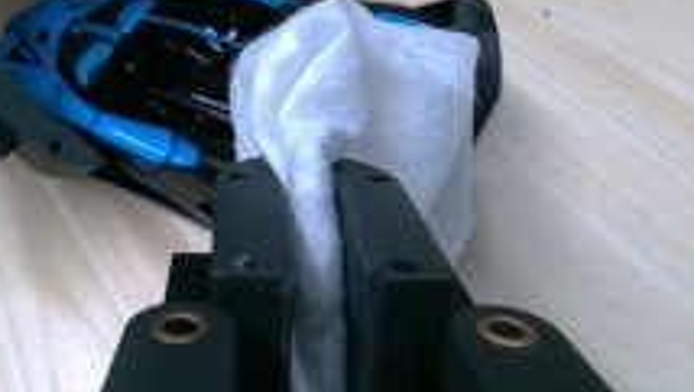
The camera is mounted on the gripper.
Measured from the camera, point (261, 205) is 8.6 centimetres away.
The estimated depth of point (676, 53) from the camera is 19.1 centimetres.
Point (53, 328) sits 16.7 centimetres from the camera.
From the look of it, point (14, 215) is 18.7 centimetres from the camera.
From the look of it, point (643, 208) is 16.9 centimetres from the camera.
The Euclidean distance from point (53, 328) to point (14, 215) measures 4.0 centimetres.
